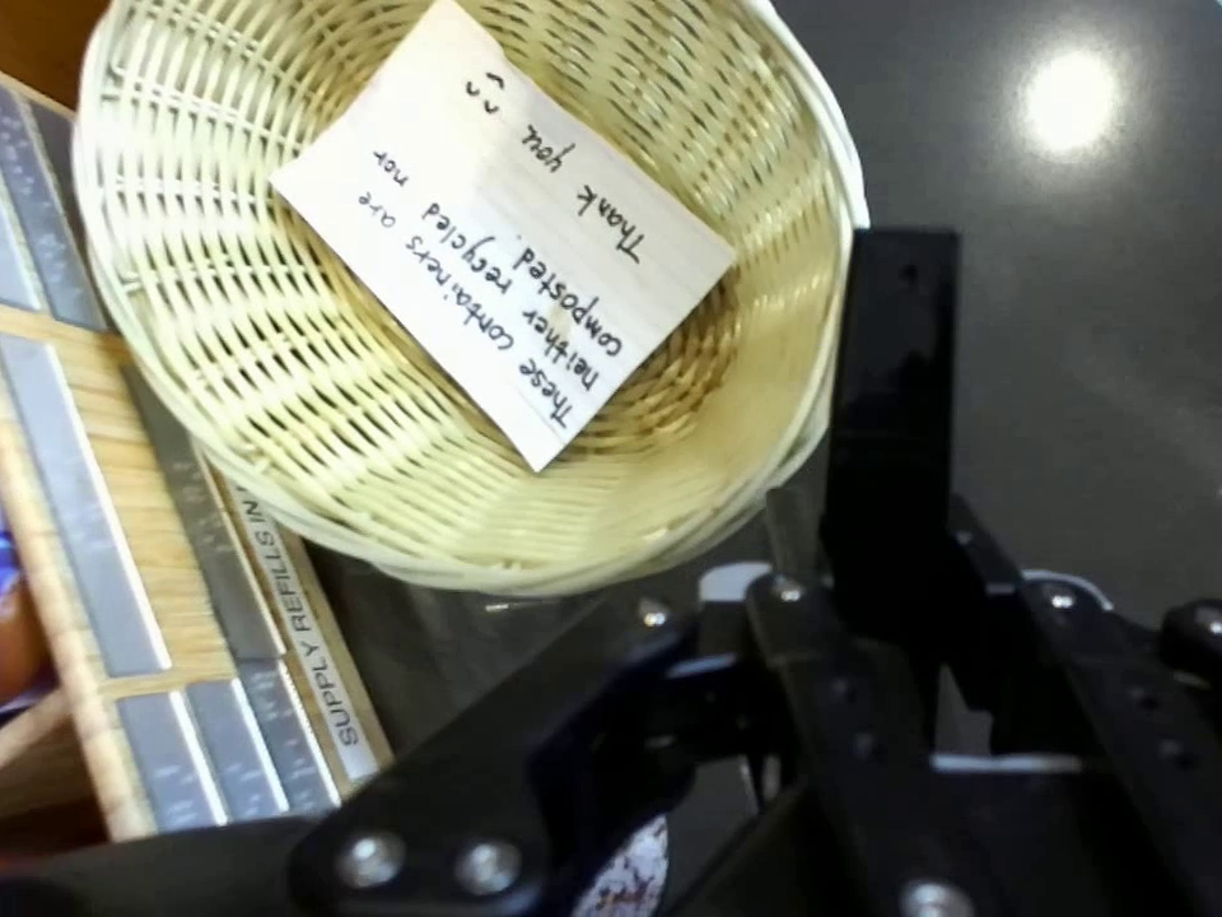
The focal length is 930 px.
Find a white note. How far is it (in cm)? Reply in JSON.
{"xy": [503, 237], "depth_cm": 26.0}
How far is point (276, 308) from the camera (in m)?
0.260
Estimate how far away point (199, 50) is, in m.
0.265
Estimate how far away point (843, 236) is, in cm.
19.3
